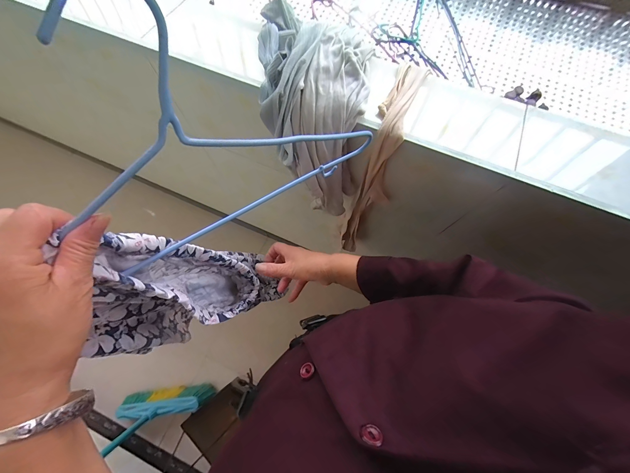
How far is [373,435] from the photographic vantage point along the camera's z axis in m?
0.171

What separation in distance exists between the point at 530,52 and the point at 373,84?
359 mm

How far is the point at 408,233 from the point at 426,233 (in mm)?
47

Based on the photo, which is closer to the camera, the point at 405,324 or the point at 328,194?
the point at 405,324

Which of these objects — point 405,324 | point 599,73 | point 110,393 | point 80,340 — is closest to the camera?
point 80,340

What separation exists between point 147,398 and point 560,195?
1339 mm

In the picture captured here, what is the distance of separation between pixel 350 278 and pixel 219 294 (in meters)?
0.225

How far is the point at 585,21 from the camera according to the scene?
2.163ft

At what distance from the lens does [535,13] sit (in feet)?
2.207

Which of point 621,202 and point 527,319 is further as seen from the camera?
point 621,202

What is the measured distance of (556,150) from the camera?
2.325ft

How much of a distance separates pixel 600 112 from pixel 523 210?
0.402 metres

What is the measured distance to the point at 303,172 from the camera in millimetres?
453

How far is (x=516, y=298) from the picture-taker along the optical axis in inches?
10.62

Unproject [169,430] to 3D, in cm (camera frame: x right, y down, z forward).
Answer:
(-54.9, 73.1, 102.0)

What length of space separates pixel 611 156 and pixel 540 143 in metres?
0.157

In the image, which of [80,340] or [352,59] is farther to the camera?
[352,59]

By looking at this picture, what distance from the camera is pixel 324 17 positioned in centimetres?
66.7

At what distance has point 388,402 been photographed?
189mm

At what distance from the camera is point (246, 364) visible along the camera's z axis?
1161 mm

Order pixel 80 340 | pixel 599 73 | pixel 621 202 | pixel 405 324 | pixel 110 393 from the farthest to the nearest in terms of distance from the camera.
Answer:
pixel 110 393, pixel 599 73, pixel 621 202, pixel 405 324, pixel 80 340

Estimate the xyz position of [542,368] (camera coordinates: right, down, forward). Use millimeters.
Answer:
(140, 81, 166)

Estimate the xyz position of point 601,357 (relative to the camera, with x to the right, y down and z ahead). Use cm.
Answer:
(17.1, 7.2, 16.1)
